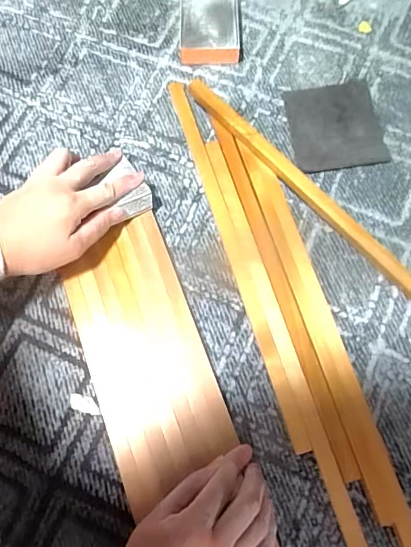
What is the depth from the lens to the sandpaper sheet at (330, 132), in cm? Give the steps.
Edge pixels: (290, 135), (379, 120)
Actual size parallel to the image plane ≈ 10.1 cm
Apparent size = sqrt((379 - 290)^2 + (135 - 120)^2) = 90 px
Focal length ≈ 420 px
Distance = focal length * actual size / apparent size = 420 * 10.1 / 90 = 47.1 cm
